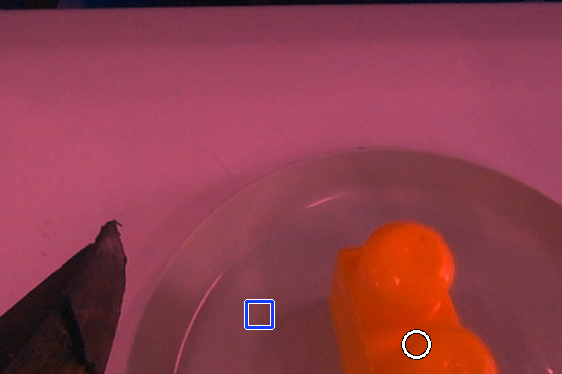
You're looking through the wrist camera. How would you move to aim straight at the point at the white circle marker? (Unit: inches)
Right: 1 in, then down: 2 in.
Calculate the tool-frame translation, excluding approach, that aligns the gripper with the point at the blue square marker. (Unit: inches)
Left: 1 in, then down: 4 in.
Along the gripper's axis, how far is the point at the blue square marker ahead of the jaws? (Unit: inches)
Approximately 3 in.
